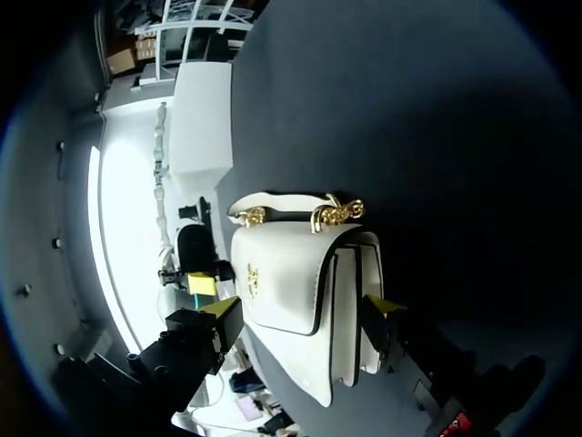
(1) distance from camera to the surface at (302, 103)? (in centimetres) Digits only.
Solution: 16.2
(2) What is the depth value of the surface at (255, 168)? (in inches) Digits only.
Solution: 11.0
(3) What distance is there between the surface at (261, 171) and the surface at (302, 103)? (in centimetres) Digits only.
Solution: 12.5
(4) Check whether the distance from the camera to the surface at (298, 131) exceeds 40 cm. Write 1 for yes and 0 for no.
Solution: 0
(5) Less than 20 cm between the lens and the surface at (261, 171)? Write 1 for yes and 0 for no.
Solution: 0
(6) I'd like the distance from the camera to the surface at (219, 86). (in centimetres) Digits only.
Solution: 35.0
